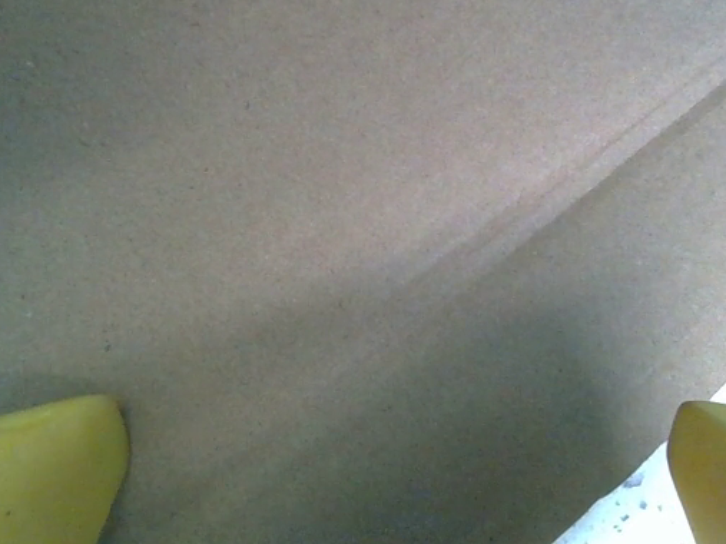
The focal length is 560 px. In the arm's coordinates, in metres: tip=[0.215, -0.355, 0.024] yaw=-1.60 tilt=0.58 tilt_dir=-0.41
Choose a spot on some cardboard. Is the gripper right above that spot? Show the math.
Cardboard: at (403, 189)
Spot straight below the gripper: (376, 409)
Error right in the picture ≈ 0.005 m
Error up in the picture ≈ 0.042 m
Picture right, in the arm's axes = (cos(yaw), sin(yaw)) = (cos(-1.60), sin(-1.60)) = (-0.029, -1.000)
Picture up, in the arm's axes = (-sin(yaw), cos(yaw)) = (1.000, -0.029)
Move = error right × picture right + error up × picture up = 0.005 × (-0.029, -1.000) + 0.042 × (1.000, -0.029) = (0.042, -0.006) m
Goal = tip + move = (0.215, -0.355) + (0.042, -0.006) = (0.257, -0.361) m
Distance to move = √(0.042² + (-0.006)²) = 0.042 m
Lined up (within 0.02 m)? 0.042 ≥ 0.02, so no
